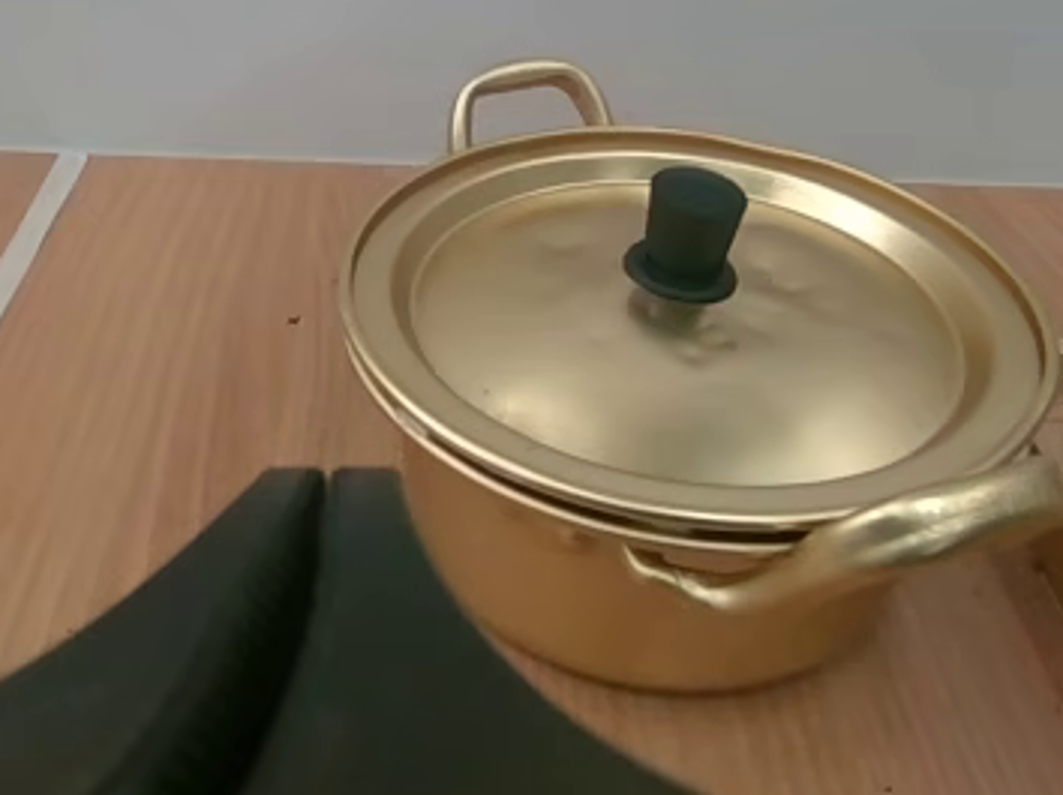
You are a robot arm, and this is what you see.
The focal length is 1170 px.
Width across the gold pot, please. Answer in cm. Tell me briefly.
Something like 15.8cm.
